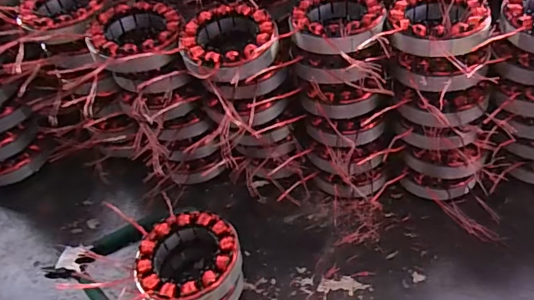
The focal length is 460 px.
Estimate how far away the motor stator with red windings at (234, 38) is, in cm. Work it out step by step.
Edges: (178, 43), (279, 43)
True size ≈ 9.2 cm
Apparent size = 279 − 178 = 101 px
Distance = focal length × true size / apparent size = 460 × 9.2 / 101 = 41.9 cm
